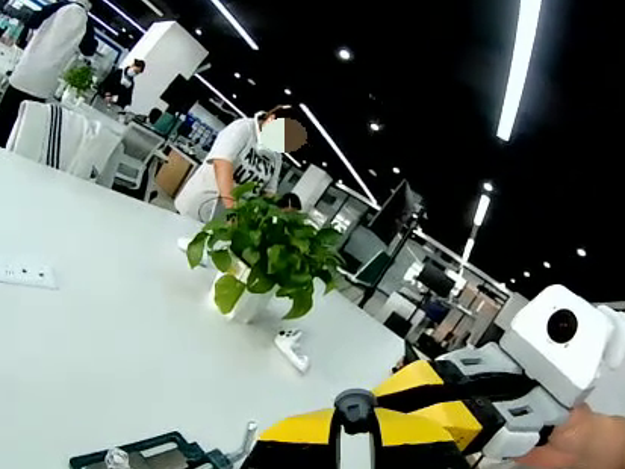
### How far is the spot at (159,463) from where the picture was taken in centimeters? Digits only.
22

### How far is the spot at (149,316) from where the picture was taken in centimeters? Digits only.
50

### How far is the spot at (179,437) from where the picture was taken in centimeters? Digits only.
29

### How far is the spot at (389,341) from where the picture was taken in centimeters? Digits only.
140

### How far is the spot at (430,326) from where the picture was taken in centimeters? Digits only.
420

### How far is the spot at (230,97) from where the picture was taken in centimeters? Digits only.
621

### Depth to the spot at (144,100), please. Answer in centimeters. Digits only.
496

